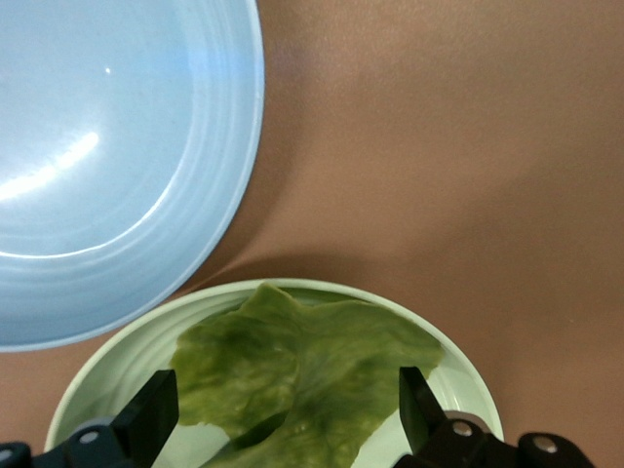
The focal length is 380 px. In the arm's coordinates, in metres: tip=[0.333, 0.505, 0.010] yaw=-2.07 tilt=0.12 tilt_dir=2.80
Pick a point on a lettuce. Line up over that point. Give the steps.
Lettuce: at (302, 375)
Where the gripper would land: (289, 367)
Gap right in the image ≈ 0.006 m
Gap up in the image ≈ -0.005 m
Image right, in the arm's axes = (cos(yaw), sin(yaw)) = (cos(-2.07), sin(-2.07)) = (-0.479, -0.878)
Image up, in the arm's axes = (-sin(yaw), cos(yaw)) = (0.878, -0.479)
Move = gap right × image right + gap up × image up = 0.006 × (-0.479, -0.878) + (-0.005) × (0.878, -0.479) = (-0.007, -0.003) m
Goal = tip + move = (0.333, 0.505) + (-0.007, -0.003) = (0.326, 0.502) m
Distance to move = √((-0.007)² + (-0.003)²) = 0.008 m
Lined up to begin with (within 0.02 m)? 0.008 < 0.02, so yes
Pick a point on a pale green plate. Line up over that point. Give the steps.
Pale green plate: at (458, 356)
Where the gripper would land: (289, 367)
Gap right in the image ≈ 0.069 m
Gap up in the image ≈ 0.013 m
Image right, in the arm's axes = (cos(yaw), sin(yaw)) = (cos(-2.07), sin(-2.07)) = (-0.479, -0.878)
Image up, in the arm's axes = (-sin(yaw), cos(yaw)) = (0.878, -0.479)
Move = gap right × image right + gap up × image up = 0.069 × (-0.479, -0.878) + 0.013 × (0.878, -0.479) = (-0.022, -0.067) m
Goal = tip + move = (0.333, 0.505) + (-0.022, -0.067) = (0.311, 0.438) m
Distance to move = √((-0.022)² + (-0.067)²) = 0.071 m
Lined up to begin with (within 0.02 m)? 0.071 ≥ 0.02, so no
